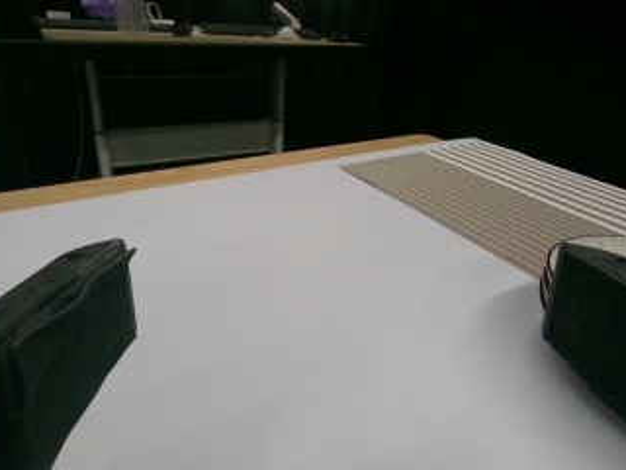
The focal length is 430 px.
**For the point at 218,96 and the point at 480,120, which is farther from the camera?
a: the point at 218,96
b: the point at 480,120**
a

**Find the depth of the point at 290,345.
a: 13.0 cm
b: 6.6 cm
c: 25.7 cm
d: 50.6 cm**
c

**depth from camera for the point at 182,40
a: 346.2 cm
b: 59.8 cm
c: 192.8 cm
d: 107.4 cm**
d

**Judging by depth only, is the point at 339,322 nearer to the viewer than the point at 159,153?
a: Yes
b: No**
a

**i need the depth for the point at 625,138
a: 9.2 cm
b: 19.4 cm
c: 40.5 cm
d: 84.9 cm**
d

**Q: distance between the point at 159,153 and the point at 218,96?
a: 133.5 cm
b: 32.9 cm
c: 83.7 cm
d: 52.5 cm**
b

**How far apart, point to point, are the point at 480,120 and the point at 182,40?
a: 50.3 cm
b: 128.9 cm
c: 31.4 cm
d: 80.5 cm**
d

